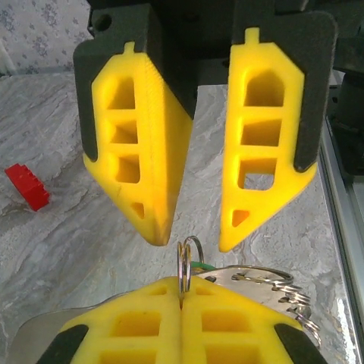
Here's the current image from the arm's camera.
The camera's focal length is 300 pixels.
Compared with the fingertips, the red block near (x=27, y=185) sits off to the side by 17.4 centimeters left.
